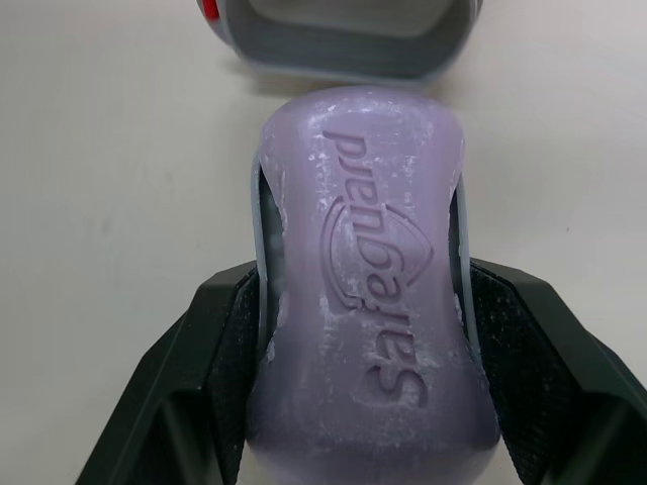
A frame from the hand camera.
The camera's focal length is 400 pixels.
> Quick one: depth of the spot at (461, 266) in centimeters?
8.9 cm
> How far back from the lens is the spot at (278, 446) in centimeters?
6.8 cm
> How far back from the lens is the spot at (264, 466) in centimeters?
7.3 cm
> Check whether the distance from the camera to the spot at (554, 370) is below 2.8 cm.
no
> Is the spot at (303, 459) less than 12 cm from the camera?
yes
